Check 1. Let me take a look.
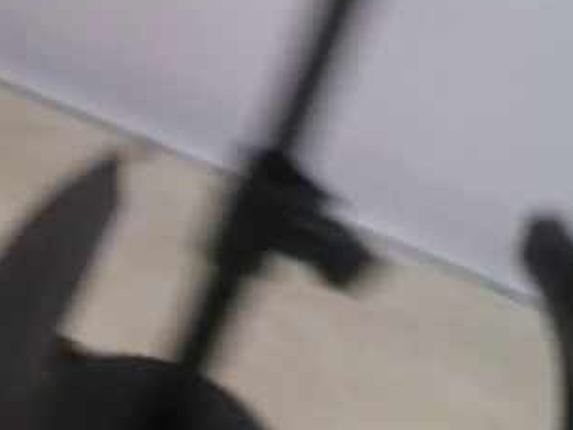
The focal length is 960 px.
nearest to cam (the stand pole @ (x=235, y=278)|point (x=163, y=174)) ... the stand pole @ (x=235, y=278)
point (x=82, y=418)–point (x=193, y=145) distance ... 0.22 meters
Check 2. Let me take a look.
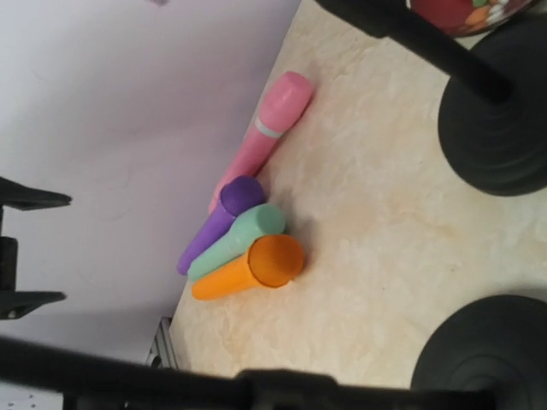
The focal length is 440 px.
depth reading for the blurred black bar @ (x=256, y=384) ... 0.12 meters
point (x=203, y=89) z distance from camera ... 0.63 meters
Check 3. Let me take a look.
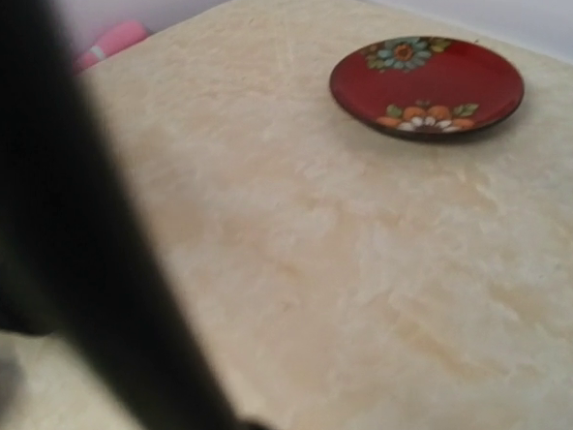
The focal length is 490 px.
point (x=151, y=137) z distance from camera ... 0.42 meters
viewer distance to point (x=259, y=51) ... 0.51 meters
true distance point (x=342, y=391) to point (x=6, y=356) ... 0.20 meters
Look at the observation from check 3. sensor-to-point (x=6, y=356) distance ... 0.27 meters
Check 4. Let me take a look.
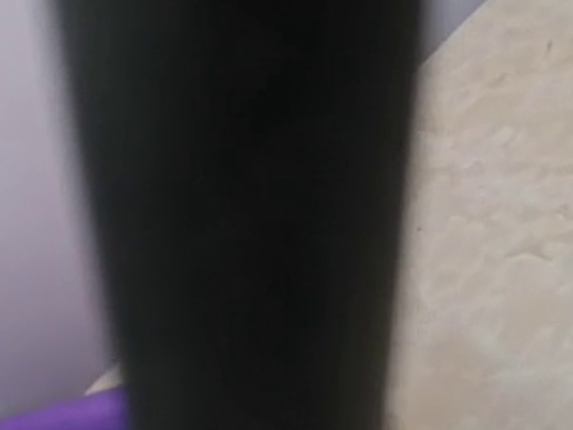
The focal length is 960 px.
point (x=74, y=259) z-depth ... 0.62 meters
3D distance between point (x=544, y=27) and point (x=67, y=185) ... 0.33 meters
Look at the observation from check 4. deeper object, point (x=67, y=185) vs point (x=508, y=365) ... point (x=67, y=185)
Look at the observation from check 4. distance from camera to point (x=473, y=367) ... 0.45 meters
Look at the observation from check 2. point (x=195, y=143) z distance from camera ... 0.65 meters
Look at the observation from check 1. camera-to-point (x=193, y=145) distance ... 0.51 meters
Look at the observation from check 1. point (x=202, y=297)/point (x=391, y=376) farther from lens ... point (x=391, y=376)
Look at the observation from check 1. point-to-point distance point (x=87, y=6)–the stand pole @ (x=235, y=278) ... 0.28 meters
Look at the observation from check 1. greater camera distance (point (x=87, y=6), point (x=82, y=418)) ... point (x=87, y=6)
